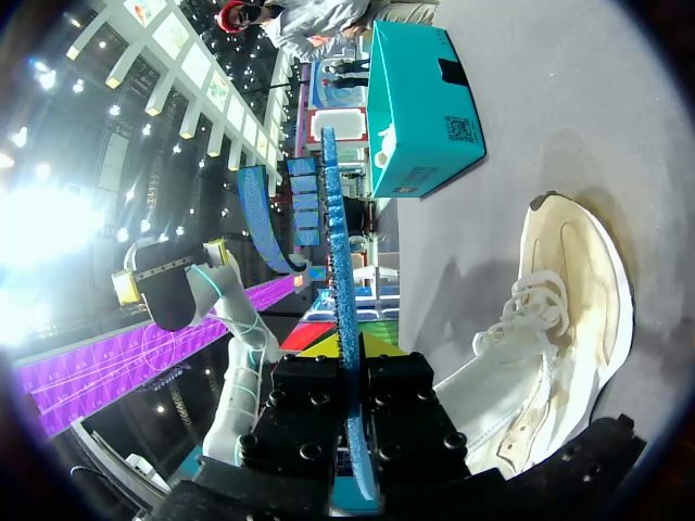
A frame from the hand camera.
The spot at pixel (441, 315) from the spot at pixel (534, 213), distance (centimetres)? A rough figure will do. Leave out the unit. 40
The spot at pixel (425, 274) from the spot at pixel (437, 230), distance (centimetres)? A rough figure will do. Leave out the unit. 15
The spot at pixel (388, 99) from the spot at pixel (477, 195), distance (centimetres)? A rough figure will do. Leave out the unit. 42
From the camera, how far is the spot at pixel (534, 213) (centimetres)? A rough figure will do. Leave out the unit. 13
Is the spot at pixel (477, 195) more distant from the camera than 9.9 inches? yes
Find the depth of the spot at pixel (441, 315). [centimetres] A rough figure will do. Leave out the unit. 49
